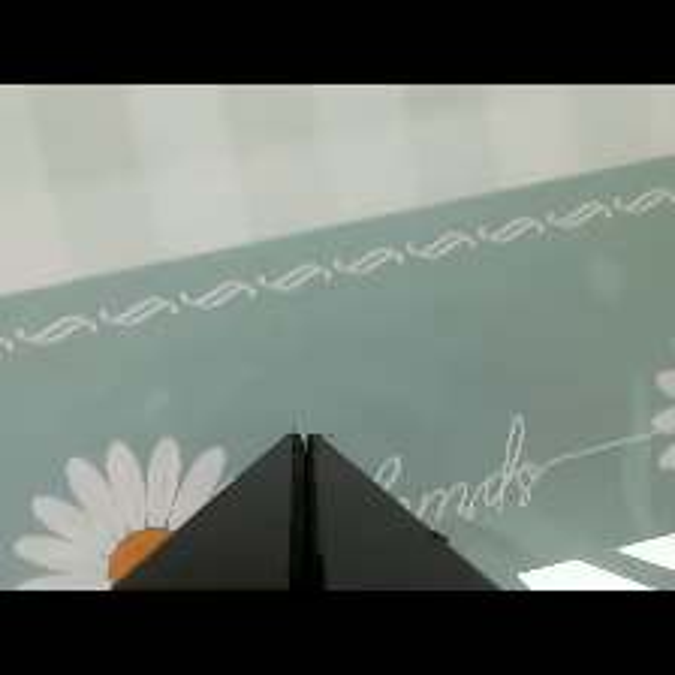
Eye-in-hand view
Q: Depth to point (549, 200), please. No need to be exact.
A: about 335 mm
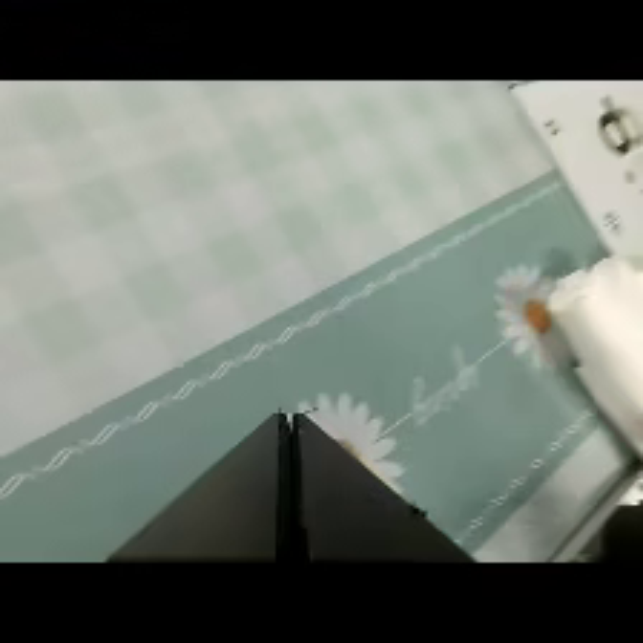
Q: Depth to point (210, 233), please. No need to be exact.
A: about 548 mm
